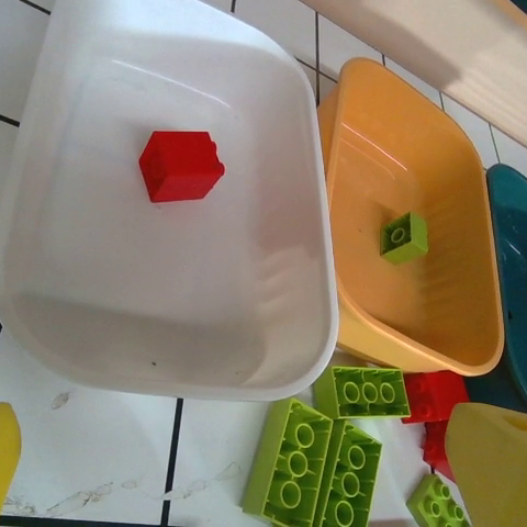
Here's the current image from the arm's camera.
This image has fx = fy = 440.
Suppose the lens faces north horizontally: is the white tray at [150, 296] more to the west or east of the image centre? -> west
If the arm must approach the red brick at [180, 166] from the side without crossing over the lime brick at [404, 237] in the image, should it come from the right or left? -> left
If a pointer moved straight across the picture from right to left, would it pass the lime brick at [404, 237] before the red brick at [180, 166]? -> yes
